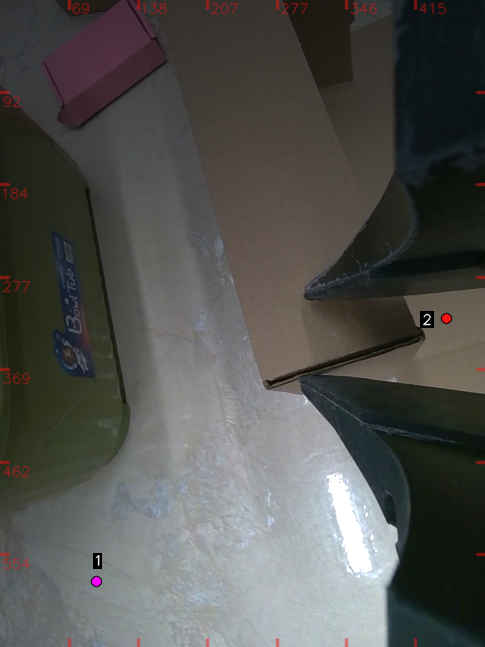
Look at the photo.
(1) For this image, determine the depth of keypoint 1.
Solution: 13.1 inches
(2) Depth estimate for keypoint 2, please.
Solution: 11.8 inches
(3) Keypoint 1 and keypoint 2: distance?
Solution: 14.3 inches
